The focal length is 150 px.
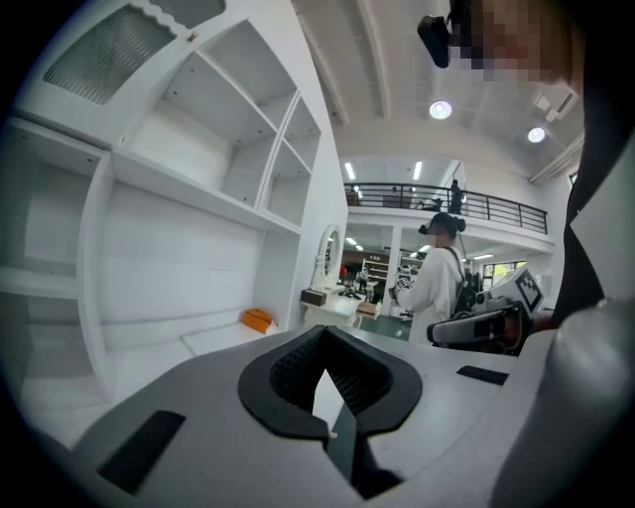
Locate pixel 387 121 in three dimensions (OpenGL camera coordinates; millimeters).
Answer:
(1997, 3984, -3424)

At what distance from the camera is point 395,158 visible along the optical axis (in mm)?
4034

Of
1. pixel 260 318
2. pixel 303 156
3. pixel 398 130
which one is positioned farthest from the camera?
pixel 398 130

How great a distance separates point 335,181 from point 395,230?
2.635m

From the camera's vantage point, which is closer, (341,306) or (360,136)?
(341,306)

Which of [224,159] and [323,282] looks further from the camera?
[323,282]

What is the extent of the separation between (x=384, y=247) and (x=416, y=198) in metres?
1.723

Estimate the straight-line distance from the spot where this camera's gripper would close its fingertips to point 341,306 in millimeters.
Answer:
1356

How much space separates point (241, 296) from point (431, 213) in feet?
14.184

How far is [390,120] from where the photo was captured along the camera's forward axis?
11.092ft

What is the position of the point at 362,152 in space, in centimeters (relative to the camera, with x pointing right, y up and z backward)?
(132.0, 322.3, -414.3)

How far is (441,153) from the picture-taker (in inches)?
129.68

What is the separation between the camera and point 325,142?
1342 mm

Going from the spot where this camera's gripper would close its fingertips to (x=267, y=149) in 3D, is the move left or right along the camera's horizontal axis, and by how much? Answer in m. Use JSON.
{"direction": "left", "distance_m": 0.200}

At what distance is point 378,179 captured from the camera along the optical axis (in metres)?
4.496

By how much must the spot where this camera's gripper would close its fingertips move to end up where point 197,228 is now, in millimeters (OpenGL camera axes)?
(-482, 151, -371)

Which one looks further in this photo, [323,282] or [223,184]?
[323,282]

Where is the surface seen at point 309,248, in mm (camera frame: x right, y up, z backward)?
(-106, 48, -1344)

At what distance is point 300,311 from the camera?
4.281 ft

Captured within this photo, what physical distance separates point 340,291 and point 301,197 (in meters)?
1.388

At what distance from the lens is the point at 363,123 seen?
12.168ft

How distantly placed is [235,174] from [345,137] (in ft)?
16.760

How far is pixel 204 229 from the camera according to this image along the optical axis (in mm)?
509

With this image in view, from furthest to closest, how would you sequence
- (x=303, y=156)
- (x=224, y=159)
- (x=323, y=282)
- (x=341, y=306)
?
(x=323, y=282) → (x=341, y=306) → (x=303, y=156) → (x=224, y=159)

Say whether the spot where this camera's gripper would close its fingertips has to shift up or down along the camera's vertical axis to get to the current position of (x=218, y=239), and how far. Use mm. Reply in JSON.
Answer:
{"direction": "up", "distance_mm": 115}

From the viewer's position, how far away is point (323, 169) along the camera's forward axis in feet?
4.567

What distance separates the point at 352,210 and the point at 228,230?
12.739 ft
